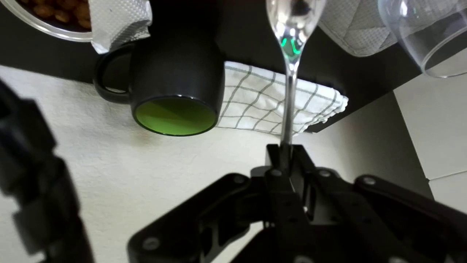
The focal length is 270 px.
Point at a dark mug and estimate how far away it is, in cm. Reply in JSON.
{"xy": [174, 94], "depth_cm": 24.2}
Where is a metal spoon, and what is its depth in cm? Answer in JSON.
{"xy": [294, 15], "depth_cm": 14.5}
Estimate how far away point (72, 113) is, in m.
0.373
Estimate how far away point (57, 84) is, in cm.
37.8
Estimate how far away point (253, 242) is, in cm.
8.8
